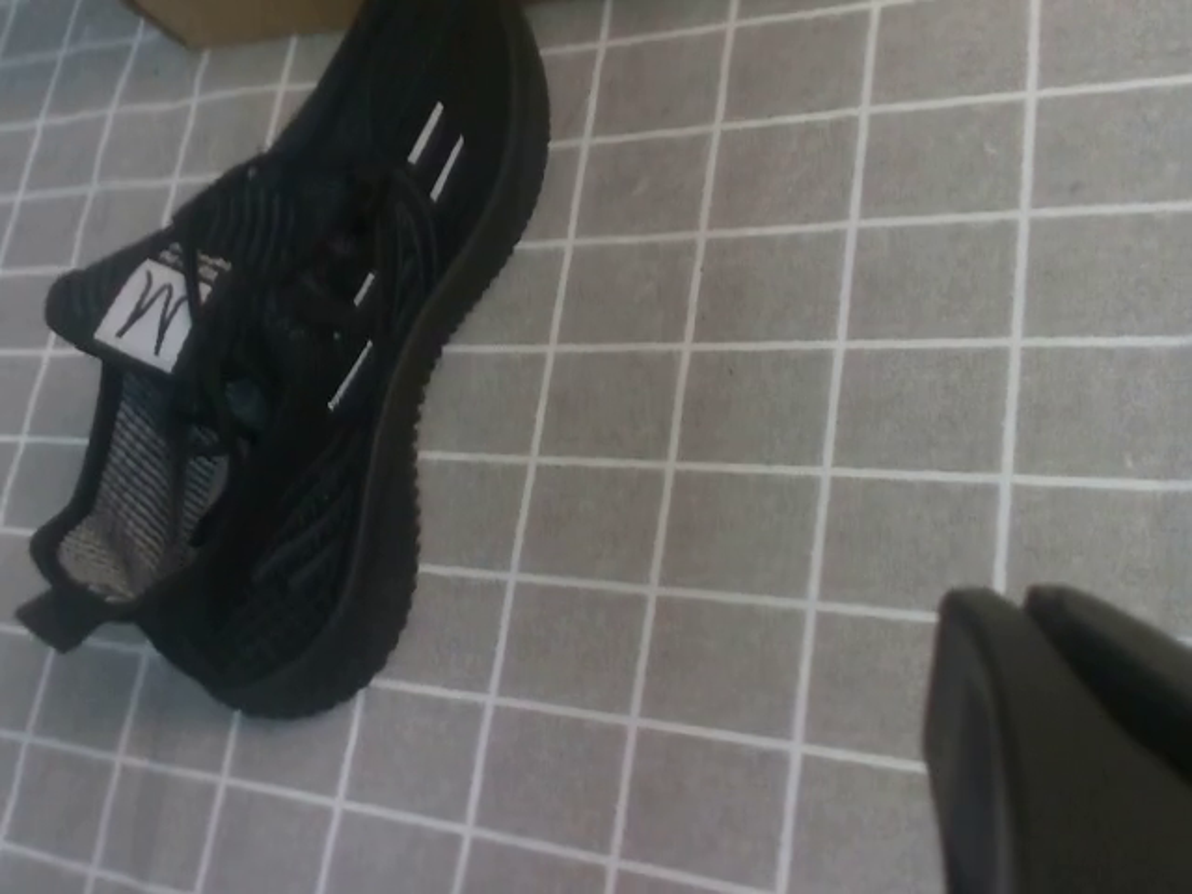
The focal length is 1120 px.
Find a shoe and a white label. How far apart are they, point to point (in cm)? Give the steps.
Shoe: at (270, 334), depth ≈ 37.4 cm
White label: at (146, 325), depth ≈ 36.8 cm
Offset in the image plane ≈ 3.9 cm
Depth offset = 37.4 - 36.8 = 0.6 cm
Straight-line distance = √(offset in the image plane² + depth offset²) = √(3.9² + 0.6²) = 3.9 cm
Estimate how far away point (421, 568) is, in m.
0.373
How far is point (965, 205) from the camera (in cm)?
33.2
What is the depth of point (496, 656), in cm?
35.2
